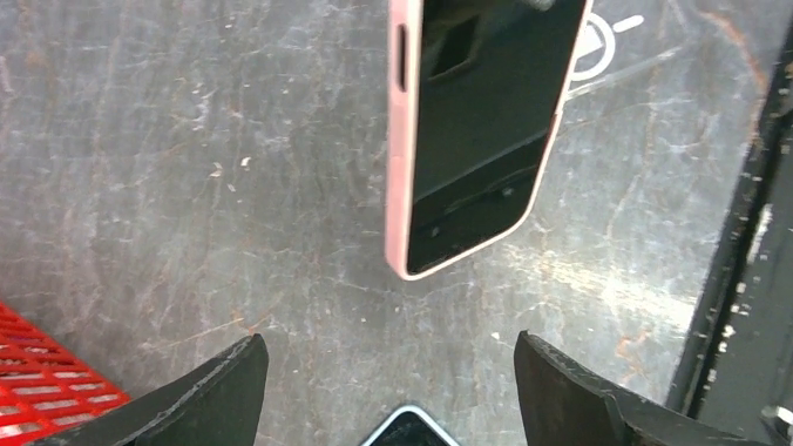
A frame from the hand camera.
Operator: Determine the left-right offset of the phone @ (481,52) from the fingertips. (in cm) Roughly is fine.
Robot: 3cm right
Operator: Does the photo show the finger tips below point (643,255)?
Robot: yes
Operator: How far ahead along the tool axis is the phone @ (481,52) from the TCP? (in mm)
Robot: approximately 68mm
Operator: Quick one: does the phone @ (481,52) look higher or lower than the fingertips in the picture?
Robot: higher
